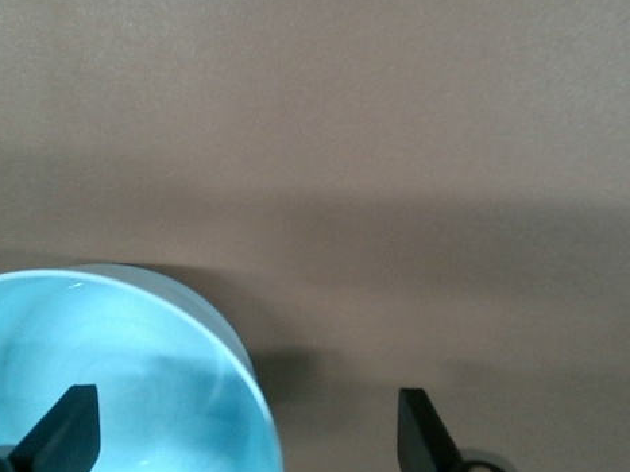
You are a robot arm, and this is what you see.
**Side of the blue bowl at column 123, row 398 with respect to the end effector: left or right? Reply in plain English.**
From the hand's current position, the blue bowl at column 123, row 398 is to the left.

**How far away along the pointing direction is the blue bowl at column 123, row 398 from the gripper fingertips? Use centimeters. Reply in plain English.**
The blue bowl at column 123, row 398 lies ahead of the gripper tips, along the gripper axis, by 2.2 centimeters.

